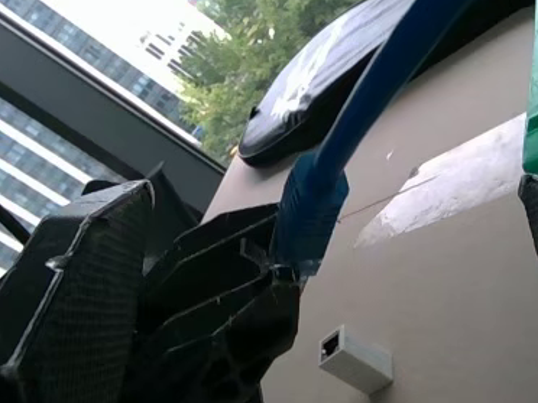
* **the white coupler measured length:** 0.043 m
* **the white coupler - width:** 0.025 m
